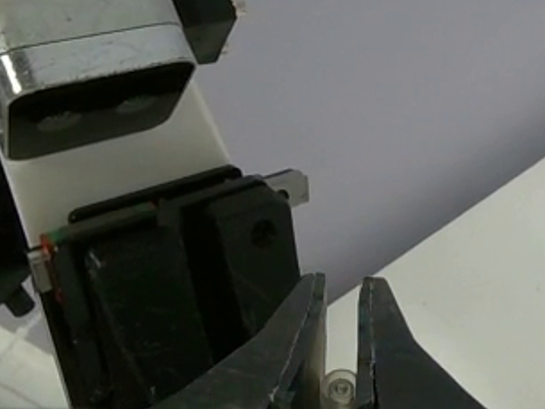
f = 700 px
Judge whether the point at 199,206 lies more than 8 cm away from the camera. (yes/no)
yes

Depth of the point at 190,159 from the viewer (centimetres)?
~19.7 cm

What distance separates the point at 108,52 from the camera (centimetres)?
~15.5 cm

What is the distance between the camera and the point at 240,306 (centimetres)?
~18.5 cm

How far from the camera would you say the point at 100,236 is (centimetres)?
~17.6 cm

